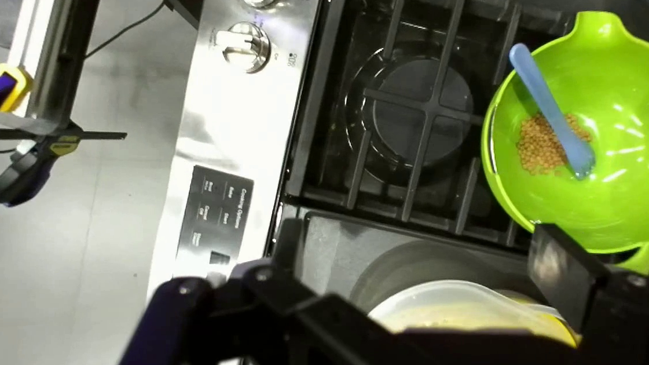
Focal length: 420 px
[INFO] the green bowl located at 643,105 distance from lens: 37 centimetres
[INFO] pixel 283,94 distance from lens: 47 centimetres
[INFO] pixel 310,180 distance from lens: 46 centimetres
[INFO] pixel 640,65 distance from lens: 36 centimetres
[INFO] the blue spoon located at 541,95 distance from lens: 36 centimetres
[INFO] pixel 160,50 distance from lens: 134 centimetres
